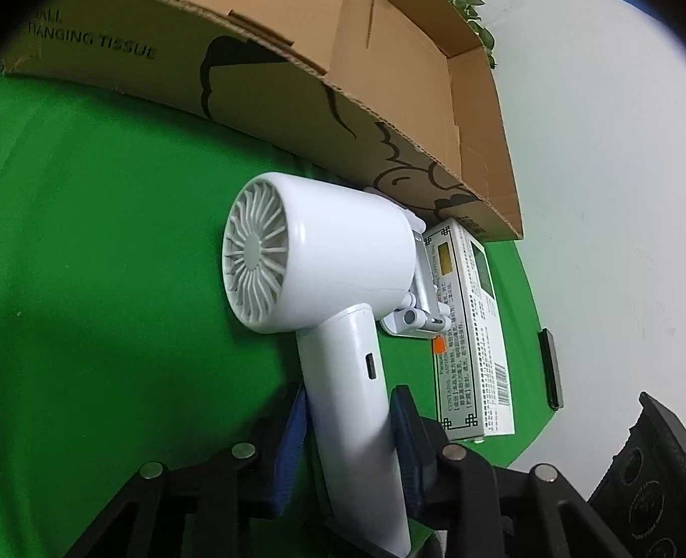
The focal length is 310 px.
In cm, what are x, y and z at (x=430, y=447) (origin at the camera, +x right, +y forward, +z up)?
(2.7, 8.2, -5.1)

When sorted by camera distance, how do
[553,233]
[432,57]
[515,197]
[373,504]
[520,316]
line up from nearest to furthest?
[373,504], [515,197], [432,57], [520,316], [553,233]

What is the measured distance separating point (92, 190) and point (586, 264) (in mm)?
802

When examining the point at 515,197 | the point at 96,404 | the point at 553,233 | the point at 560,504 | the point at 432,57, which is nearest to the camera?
the point at 560,504

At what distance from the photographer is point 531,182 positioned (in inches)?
26.94

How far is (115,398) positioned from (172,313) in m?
0.041

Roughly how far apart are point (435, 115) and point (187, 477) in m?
0.399

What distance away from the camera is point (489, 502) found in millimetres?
53

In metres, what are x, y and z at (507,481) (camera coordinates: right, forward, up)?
(0.050, 0.069, -0.060)

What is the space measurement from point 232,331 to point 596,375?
0.723m

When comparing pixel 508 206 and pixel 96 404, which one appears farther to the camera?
pixel 508 206

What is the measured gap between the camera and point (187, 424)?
9.7 centimetres

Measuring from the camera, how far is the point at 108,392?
0.264ft

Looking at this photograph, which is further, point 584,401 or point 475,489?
point 584,401

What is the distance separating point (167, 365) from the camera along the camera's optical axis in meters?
0.101

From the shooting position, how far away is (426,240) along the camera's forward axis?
27.3cm

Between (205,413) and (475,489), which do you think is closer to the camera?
(475,489)

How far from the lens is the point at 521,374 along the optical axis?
0.388 m

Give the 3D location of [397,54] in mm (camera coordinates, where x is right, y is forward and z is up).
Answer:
(63, 297, 272)

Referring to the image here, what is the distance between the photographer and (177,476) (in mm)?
65

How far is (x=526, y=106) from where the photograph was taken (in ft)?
2.325

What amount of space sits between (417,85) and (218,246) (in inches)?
12.53

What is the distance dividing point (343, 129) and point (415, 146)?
0.042 metres
